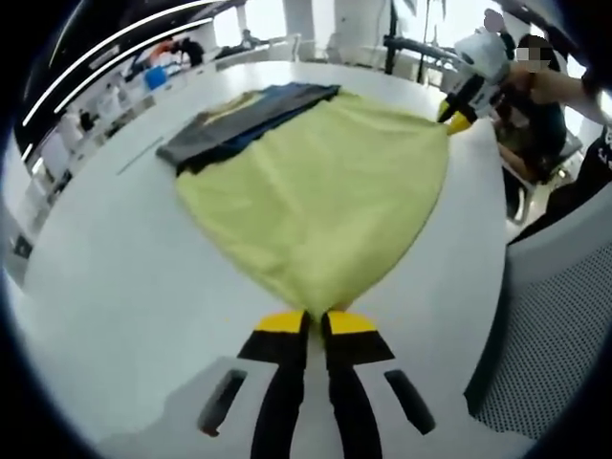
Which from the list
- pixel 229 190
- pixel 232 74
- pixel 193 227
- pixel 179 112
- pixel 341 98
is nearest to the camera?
pixel 193 227

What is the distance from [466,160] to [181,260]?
340mm

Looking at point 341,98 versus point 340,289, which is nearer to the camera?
point 340,289

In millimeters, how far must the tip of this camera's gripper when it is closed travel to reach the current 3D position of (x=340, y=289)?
23

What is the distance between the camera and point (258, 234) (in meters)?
0.150

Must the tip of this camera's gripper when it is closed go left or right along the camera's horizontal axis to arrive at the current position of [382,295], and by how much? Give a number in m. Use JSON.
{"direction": "right", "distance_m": 0.047}

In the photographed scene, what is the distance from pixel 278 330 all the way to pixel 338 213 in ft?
0.326

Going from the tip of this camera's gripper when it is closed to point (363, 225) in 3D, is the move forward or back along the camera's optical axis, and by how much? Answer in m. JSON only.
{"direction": "forward", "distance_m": 0.024}

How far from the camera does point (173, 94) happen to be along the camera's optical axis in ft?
1.940

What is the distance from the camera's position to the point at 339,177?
18.2 cm

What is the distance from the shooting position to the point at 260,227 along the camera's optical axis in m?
0.154

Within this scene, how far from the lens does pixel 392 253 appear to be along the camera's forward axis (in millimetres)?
136

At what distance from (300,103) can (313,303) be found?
0.302m

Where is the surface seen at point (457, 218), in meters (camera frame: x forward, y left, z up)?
(0.152, -0.131, 0.007)

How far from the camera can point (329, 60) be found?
7.950 feet

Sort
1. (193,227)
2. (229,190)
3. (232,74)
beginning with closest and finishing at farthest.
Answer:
(193,227) → (229,190) → (232,74)

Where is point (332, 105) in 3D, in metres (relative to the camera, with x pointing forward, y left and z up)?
(0.286, -0.030, 0.194)

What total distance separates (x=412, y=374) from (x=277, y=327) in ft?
0.286

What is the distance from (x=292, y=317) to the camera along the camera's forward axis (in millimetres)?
99

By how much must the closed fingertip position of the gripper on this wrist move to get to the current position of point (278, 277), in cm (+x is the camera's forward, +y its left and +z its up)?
(0.6, 2.1, 1.6)

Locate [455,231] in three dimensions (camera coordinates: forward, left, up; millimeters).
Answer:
(144, -122, -5)

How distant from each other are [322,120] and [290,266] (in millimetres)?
209

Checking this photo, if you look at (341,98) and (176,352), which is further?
(341,98)

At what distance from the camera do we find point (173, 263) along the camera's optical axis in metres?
0.138

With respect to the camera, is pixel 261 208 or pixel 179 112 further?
pixel 179 112

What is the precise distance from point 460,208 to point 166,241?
0.912ft

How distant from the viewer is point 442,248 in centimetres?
13.6
